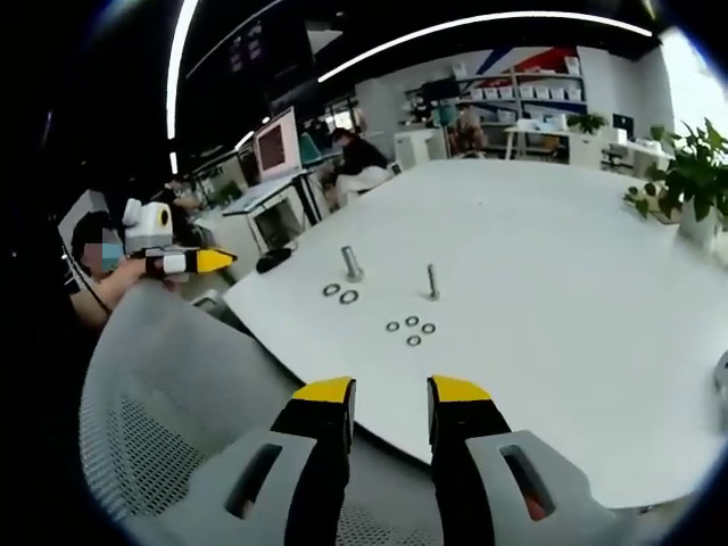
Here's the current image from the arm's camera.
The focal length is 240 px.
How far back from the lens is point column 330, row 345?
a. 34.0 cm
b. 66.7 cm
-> a.
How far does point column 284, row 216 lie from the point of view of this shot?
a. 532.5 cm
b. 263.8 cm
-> b.
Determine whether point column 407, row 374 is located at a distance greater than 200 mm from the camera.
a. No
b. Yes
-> b.
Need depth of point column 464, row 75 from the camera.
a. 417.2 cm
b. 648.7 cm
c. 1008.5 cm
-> a.
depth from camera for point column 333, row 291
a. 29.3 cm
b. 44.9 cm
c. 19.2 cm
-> b.
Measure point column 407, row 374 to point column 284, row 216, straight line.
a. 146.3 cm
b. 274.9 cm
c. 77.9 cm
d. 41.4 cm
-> b.
